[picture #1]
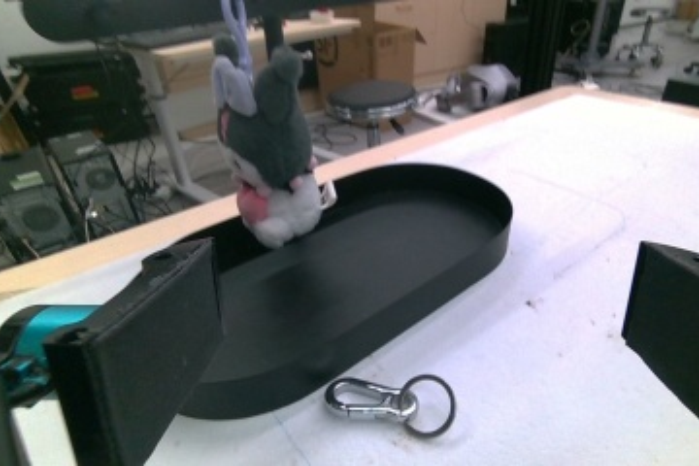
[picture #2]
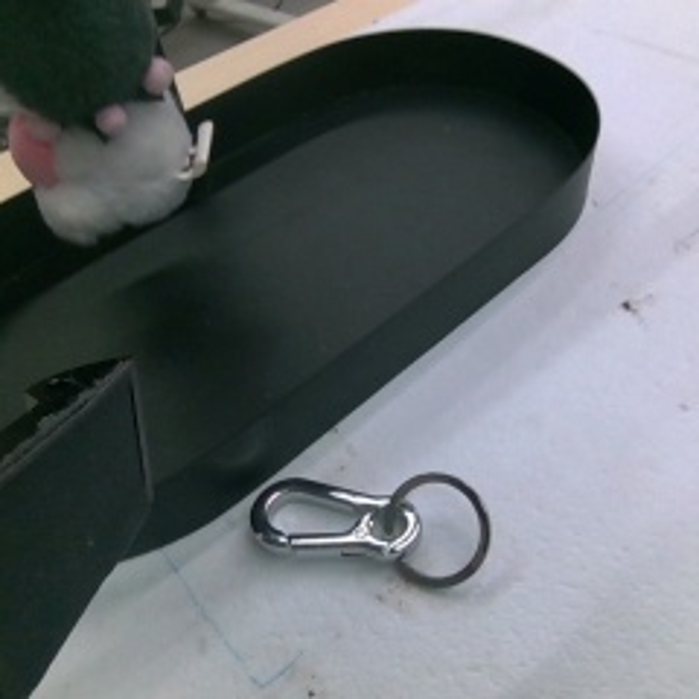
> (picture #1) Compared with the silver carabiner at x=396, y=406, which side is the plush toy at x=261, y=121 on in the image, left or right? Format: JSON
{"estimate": "left"}
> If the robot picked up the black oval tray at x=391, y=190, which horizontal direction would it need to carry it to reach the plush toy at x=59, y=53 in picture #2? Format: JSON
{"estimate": "left"}
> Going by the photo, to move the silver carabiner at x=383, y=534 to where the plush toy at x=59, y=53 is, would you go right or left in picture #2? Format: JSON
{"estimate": "left"}
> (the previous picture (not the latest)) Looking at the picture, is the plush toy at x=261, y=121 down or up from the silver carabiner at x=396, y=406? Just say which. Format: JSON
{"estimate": "up"}
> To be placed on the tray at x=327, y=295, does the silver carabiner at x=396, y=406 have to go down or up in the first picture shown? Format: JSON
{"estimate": "up"}
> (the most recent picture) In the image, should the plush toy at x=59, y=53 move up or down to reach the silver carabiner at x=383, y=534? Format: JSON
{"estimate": "down"}
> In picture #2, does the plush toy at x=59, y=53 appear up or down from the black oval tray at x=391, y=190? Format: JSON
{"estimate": "up"}
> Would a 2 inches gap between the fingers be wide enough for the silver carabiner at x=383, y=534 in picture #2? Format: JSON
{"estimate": true}
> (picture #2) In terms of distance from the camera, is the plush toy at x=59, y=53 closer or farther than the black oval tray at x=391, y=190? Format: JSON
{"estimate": "closer"}
